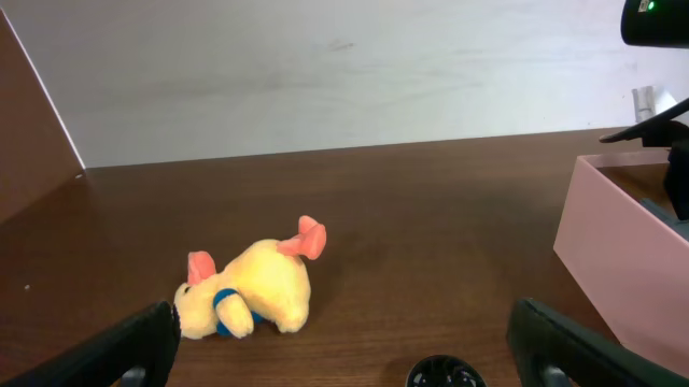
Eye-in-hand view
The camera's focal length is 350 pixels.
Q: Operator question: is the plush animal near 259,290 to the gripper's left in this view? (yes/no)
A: Yes.
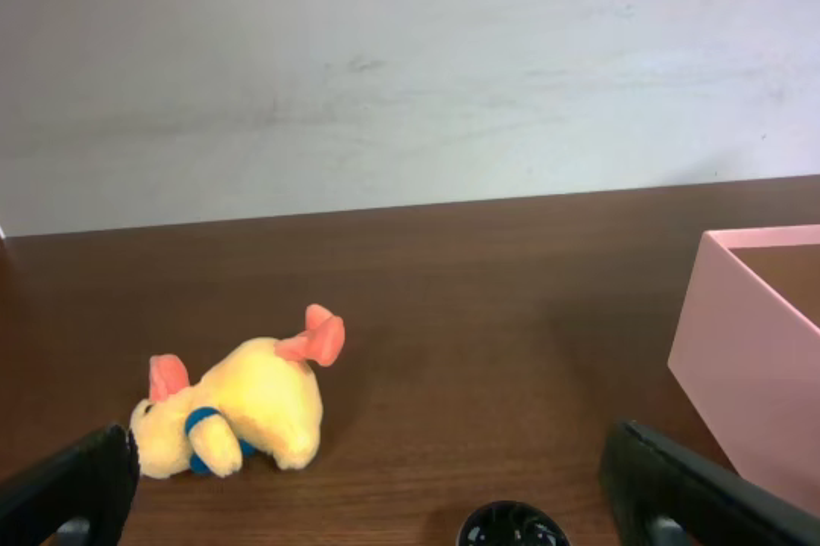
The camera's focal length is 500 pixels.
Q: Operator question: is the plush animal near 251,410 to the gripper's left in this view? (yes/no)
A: Yes.
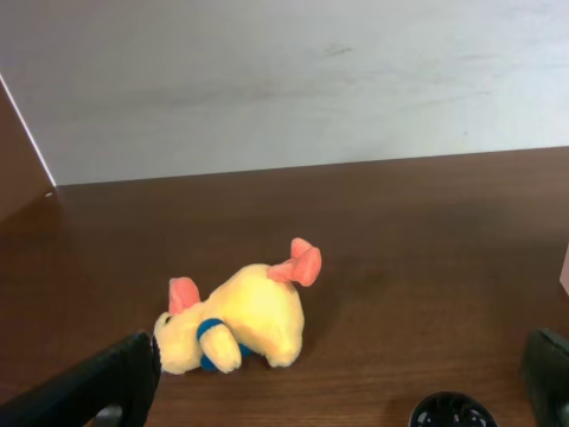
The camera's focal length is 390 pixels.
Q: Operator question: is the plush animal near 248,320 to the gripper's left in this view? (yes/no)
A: Yes.
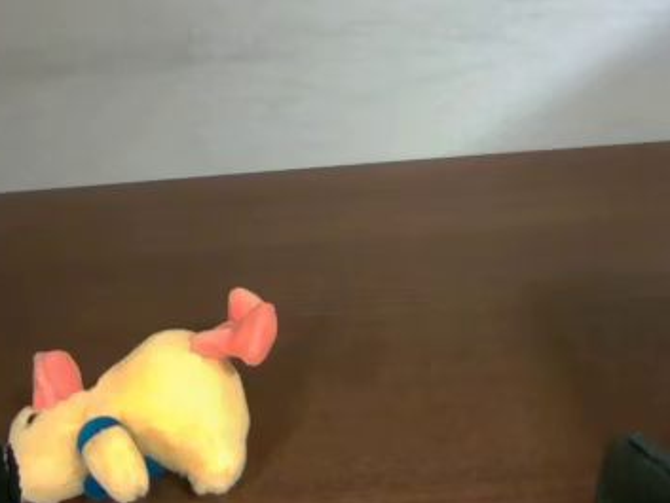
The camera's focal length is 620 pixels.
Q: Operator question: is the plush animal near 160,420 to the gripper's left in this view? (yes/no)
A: Yes.
